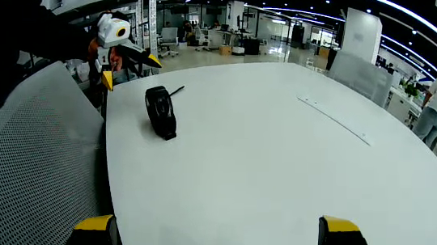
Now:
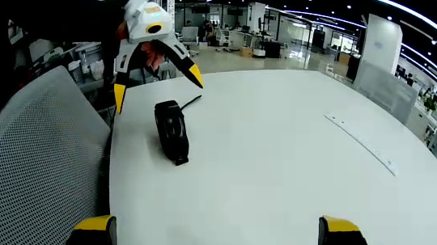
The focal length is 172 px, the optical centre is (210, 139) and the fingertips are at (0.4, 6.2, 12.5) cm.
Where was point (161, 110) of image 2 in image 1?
[151, 94]
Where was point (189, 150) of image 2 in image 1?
[177, 129]
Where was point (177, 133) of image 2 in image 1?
[166, 111]
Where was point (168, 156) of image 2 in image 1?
[158, 133]
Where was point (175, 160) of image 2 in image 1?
[164, 136]
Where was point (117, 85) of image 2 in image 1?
[106, 71]
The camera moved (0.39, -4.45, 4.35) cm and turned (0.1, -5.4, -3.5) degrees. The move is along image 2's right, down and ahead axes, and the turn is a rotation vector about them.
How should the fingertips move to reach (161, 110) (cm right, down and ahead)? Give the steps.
In image 1: (151, 94)
Lens distortion: too large to triangulate
Depth ~ 27.6 cm
Right of the camera ~ -8.2 cm
Down from the camera ~ -4.9 cm
Offset = (right, down, depth) - fingertips = (-8.2, -4.9, 27.6) - (0.4, 6.2, 12.5) = (-8.6, -11.1, 15.1) cm
Between the fingers? no
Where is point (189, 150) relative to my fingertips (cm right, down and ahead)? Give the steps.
In image 1: (177, 129)
Lens distortion: small
Without the rotation = (177, 129) rotated by (-0.1, 5.4, 3.5) degrees = (194, 128)
Disparity in y = 128 - 150 = -22 px
Pixels from centre = 128 - 139 = -11 px
Depth = (focal length * move down - pixels from centre * move ahead) / disparity = (172 * (-4.45) - (-11) * 4.35) / (-22) = (-765.4 - (-47.85)) / (-22) = -717.55 / (-22) = 32.6 cm
Right of the camera = (x - centre x) * depth / focal length = (189 - 210) * 32.6 / 172 = -4.0 cm
Down from the camera = (y - centre y) * depth / focal length = (150 - 139) * 32.6 / 172 = 2.1 cm
Offset = (right, down, depth) - fingertips = (-4.0, 2.1, 32.6) - (0.4, 6.2, 12.5) = (-4.4, -4.1, 20.1) cm
Between the fingers? no
